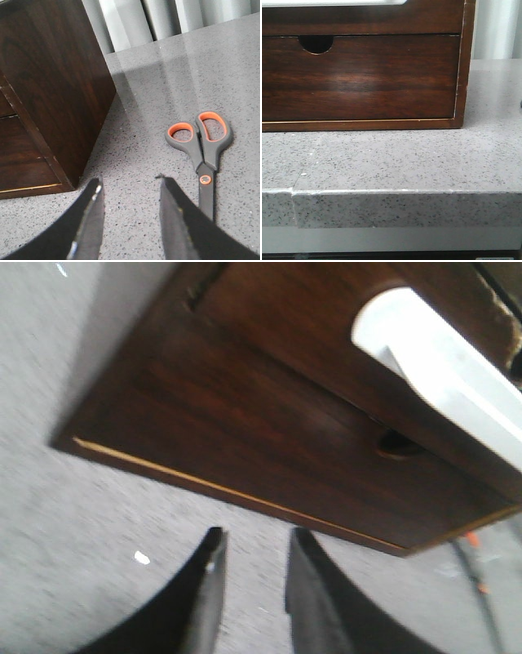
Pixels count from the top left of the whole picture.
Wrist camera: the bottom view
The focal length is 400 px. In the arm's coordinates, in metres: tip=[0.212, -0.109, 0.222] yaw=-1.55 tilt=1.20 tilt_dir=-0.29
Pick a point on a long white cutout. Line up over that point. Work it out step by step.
Long white cutout: at (432, 369)
Going straight down, the gripper lands at: (94, 642)
Gap right in the image ~ 0.052 m
Gap up in the image ~ 0.085 m
Image right, in the arm's axes = (cos(yaw), sin(yaw)) = (cos(-1.55), sin(-1.55)) = (0.021, -1.000)
Image up, in the arm's axes = (-sin(yaw), cos(yaw)) = (1.000, 0.021)
Move = gap right * image right + gap up * image up = 0.052 * (0.021, -1.000) + 0.085 * (1.000, 0.021) = (0.086, -0.050) m
Target = tip + move = (0.212, -0.109) + (0.086, -0.050) = (0.298, -0.159) m
Length of the move = sqrt(0.086**2 + (-0.050)**2) = 0.099 m
Lined up before the move (within 0.02 m)? 0.099 >= 0.02, so no
